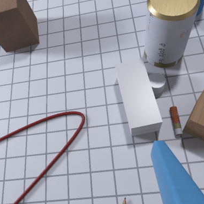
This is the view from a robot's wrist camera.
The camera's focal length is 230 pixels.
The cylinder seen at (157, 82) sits 26.0 cm from the gripper's fingertips.
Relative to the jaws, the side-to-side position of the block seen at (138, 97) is 8.1 cm to the right.
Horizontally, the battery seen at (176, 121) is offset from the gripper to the right.
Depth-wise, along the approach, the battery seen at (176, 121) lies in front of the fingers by 16.3 cm.
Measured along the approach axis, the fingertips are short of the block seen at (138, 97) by 17.7 cm.
